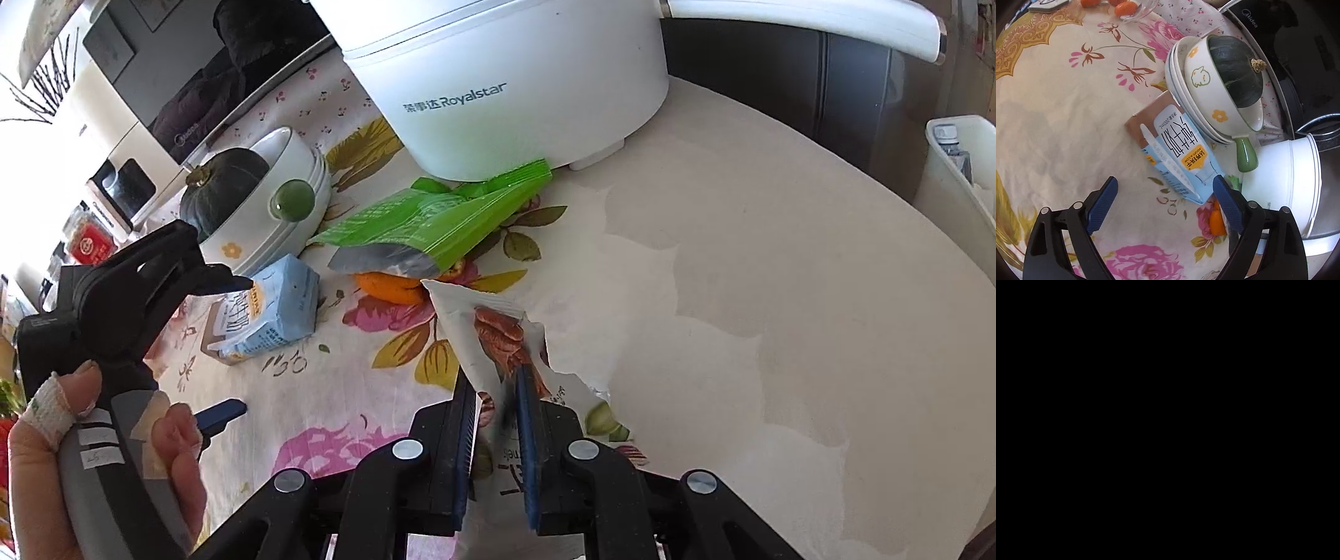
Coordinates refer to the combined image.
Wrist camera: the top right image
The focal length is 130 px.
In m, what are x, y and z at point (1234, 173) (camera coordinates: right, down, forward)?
(0.137, 0.060, 0.234)

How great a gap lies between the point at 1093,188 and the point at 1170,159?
0.257 feet

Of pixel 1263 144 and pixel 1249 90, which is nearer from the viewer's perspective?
pixel 1249 90

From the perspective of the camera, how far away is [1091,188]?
0.10 meters

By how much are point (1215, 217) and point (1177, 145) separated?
13.0 centimetres

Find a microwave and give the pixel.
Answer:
(1297,43)

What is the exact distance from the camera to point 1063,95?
9.7cm

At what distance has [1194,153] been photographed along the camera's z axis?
13.7cm

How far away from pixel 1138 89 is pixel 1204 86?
7.7cm

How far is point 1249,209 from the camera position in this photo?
0.199 ft

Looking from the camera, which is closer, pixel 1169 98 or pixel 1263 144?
pixel 1169 98

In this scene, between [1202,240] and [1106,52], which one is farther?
[1202,240]

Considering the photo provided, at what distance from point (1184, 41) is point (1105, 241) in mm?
253

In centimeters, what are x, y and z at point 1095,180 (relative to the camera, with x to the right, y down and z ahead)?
(-6.4, 3.5, 10.6)

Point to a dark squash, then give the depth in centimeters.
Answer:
[1234,69], 10.7 centimeters

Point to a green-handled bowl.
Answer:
[1213, 94]

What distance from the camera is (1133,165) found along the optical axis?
130mm

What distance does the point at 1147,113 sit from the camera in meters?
0.12

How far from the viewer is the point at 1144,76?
0.15 m

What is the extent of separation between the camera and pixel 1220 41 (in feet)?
0.35
